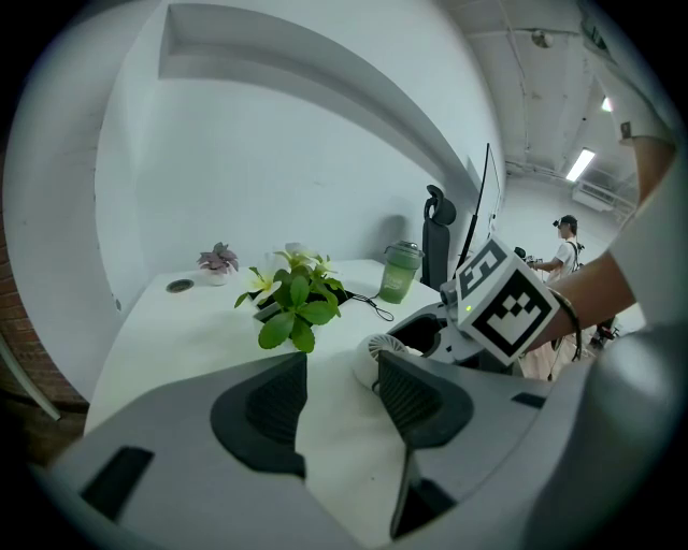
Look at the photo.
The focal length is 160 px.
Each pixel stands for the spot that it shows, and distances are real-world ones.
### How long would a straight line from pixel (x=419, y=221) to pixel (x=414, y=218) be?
approx. 8.6 cm

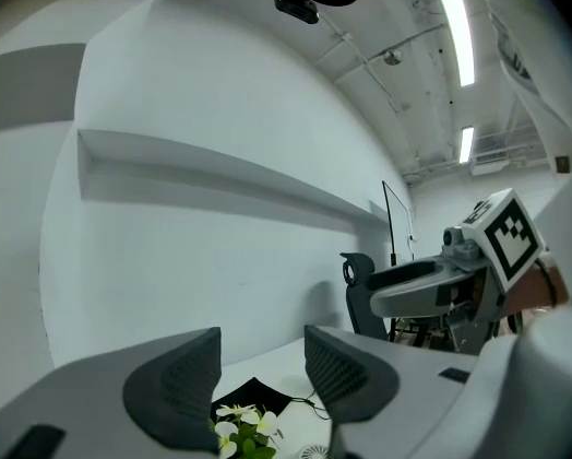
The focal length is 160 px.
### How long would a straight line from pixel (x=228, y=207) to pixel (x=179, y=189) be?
approx. 20.0 cm

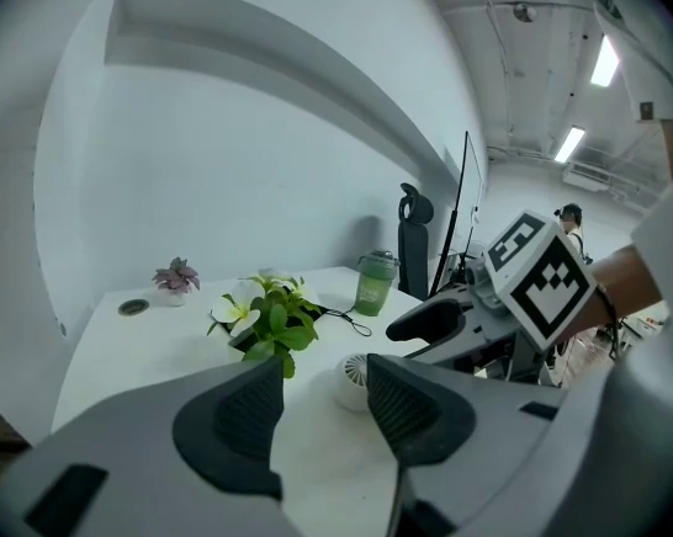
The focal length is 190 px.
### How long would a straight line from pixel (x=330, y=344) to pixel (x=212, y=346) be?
approx. 19.6 cm

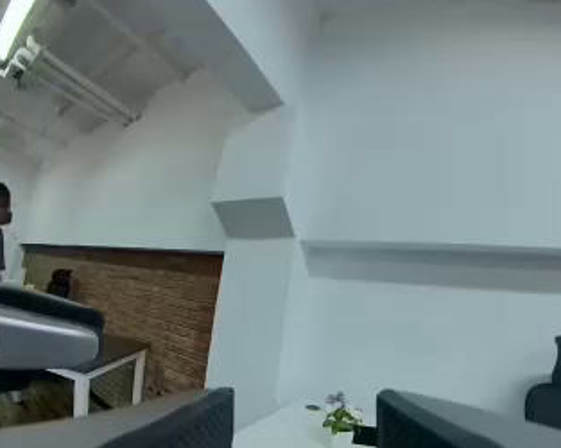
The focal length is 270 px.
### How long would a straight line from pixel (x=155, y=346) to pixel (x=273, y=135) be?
approx. 156.2 cm

